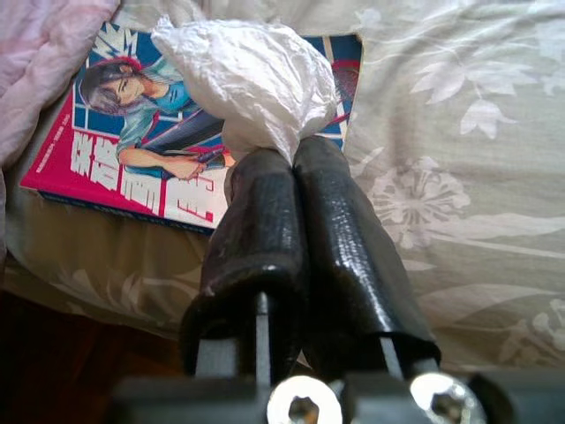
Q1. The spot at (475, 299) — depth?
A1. 19.0 cm

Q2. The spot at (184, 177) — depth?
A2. 22.5 cm

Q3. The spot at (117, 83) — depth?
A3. 26.7 cm

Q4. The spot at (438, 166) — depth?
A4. 22.0 cm

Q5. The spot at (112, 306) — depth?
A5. 26.4 cm

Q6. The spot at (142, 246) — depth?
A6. 23.4 cm

